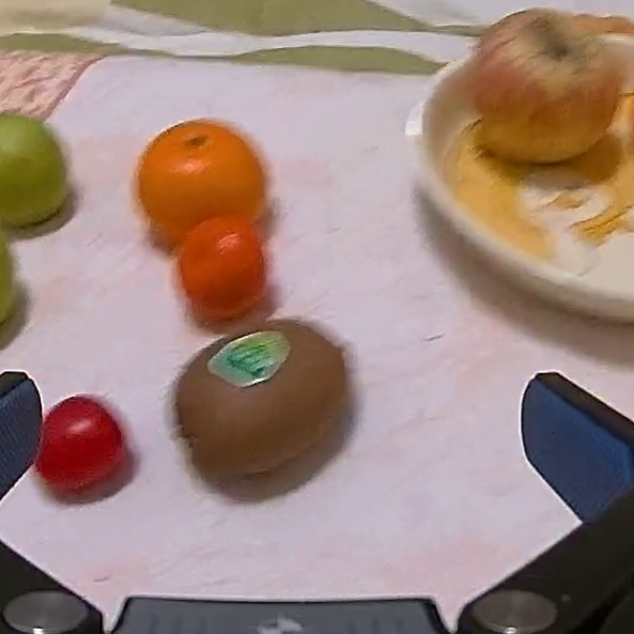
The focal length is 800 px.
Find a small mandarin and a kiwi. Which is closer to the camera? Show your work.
Small mandarin: at (223, 265), depth ≈ 29.7 cm
Kiwi: at (263, 397), depth ≈ 24.0 cm
Comparison: 24.0 < 29.7
Closer: kiwi
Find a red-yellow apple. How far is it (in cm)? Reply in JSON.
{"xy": [546, 87], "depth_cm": 32.3}
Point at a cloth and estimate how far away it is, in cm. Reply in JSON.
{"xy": [480, 498], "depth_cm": 24.2}
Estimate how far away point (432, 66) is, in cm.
77.1
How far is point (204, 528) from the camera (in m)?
0.242
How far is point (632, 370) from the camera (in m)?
0.274
